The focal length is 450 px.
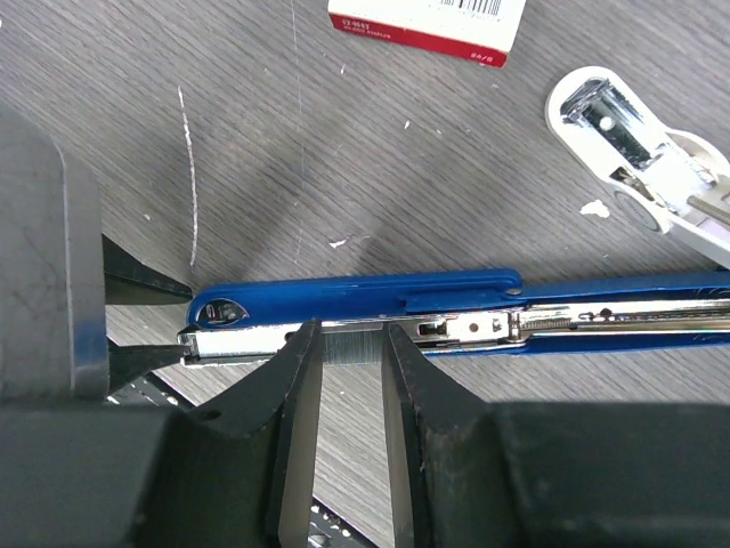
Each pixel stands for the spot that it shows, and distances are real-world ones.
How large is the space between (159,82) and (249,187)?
61mm

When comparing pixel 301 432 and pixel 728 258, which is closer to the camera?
pixel 301 432

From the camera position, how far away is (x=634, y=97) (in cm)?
15.9

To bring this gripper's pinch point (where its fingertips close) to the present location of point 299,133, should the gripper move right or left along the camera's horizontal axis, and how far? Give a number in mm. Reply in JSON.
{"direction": "left", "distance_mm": 23}

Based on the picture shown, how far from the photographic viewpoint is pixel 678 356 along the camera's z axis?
18.5cm

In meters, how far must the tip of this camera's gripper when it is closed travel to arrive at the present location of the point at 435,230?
0.066

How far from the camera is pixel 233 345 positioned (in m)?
0.185

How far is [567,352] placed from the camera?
0.549 ft

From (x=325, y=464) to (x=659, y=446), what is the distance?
0.212 meters

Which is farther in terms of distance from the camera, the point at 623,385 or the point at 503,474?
the point at 623,385

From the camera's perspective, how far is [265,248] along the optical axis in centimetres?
20.5

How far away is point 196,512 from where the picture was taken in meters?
0.045

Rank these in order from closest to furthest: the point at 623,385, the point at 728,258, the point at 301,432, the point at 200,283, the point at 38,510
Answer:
1. the point at 38,510
2. the point at 301,432
3. the point at 728,258
4. the point at 623,385
5. the point at 200,283

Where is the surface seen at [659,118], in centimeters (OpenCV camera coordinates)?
(11.4, -6.1, 16.7)

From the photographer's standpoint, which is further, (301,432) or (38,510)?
(301,432)

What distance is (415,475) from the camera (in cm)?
7.0

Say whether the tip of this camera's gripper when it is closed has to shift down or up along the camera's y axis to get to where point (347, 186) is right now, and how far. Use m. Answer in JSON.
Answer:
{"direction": "up", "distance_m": 0.058}

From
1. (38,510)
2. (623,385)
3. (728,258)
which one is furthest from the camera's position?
(623,385)

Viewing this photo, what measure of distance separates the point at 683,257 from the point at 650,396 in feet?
0.199

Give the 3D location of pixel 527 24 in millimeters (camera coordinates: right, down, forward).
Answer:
(64, -96, 168)

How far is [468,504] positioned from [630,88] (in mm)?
176

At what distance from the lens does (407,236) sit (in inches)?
7.61

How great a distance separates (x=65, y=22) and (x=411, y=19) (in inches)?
6.15

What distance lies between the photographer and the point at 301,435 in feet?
0.314

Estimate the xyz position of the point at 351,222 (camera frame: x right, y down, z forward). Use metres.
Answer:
(-0.003, -0.025, 0.196)

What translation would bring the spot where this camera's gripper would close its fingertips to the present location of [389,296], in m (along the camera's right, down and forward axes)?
(0.015, -0.011, 0.041)

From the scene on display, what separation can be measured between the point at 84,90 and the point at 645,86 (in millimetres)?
236
